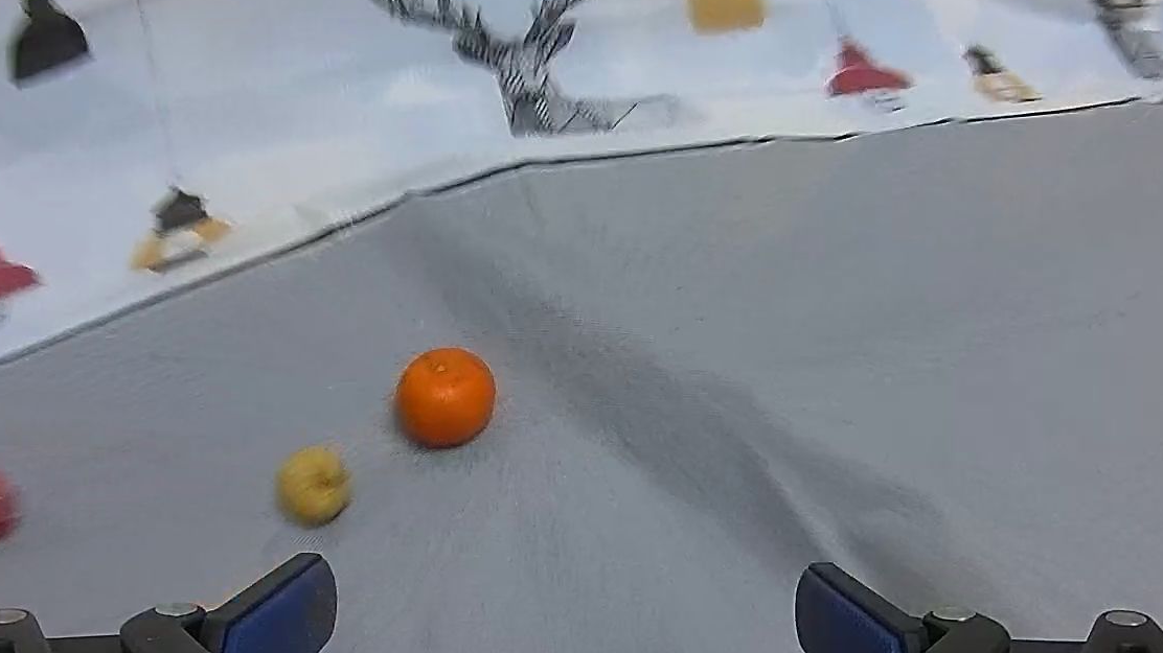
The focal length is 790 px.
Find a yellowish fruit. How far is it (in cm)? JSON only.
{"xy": [315, 487], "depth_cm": 25.3}
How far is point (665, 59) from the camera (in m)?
0.48
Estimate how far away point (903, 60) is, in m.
0.52
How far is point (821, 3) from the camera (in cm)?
50.8
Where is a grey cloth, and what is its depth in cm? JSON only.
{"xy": [1042, 374], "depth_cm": 28.3}
